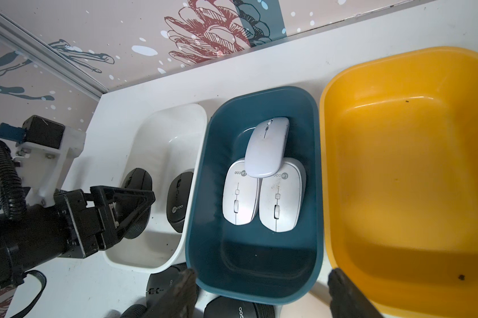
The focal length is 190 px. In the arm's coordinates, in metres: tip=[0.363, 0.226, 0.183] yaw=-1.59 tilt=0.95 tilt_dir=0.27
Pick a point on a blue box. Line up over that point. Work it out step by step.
Blue box: at (257, 266)
Where the gripper would land: (314, 269)
Gap right in the image: about -0.076 m
Gap up in the image: about 0.002 m
Image right, in the arm's axes = (cos(yaw), sin(yaw)) = (cos(-1.59), sin(-1.59)) = (-0.019, -1.000)
Image up, in the arm's axes = (-sin(yaw), cos(yaw)) = (1.000, -0.019)
Move = gap right * image right + gap up * image up = -0.076 * (-0.019, -1.000) + 0.002 * (1.000, -0.019) = (0.003, 0.076) m
Goal = tip + move = (0.363, 0.226) + (0.003, 0.076) = (0.366, 0.302) m
Distance to move = sqrt(0.003^2 + 0.076^2) = 0.076 m
Lined up to begin with (within 0.02 m)? 0.076 >= 0.02, so no
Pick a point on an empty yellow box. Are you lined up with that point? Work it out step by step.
Empty yellow box: at (420, 177)
Where the gripper would land: (314, 269)
Gap right in the image: about 0.133 m
Gap up in the image: about 0.093 m
Image right, in the arm's axes = (cos(yaw), sin(yaw)) = (cos(-1.59), sin(-1.59)) = (-0.019, -1.000)
Image up, in the arm's axes = (-sin(yaw), cos(yaw)) = (1.000, -0.019)
Move = gap right * image right + gap up * image up = 0.133 * (-0.019, -1.000) + 0.093 * (1.000, -0.019) = (0.090, -0.135) m
Goal = tip + move = (0.363, 0.226) + (0.090, -0.135) = (0.453, 0.091) m
Distance to move = sqrt(0.090^2 + (-0.135)^2) = 0.162 m
Lined up (within 0.02 m)? 0.162 >= 0.02, so no
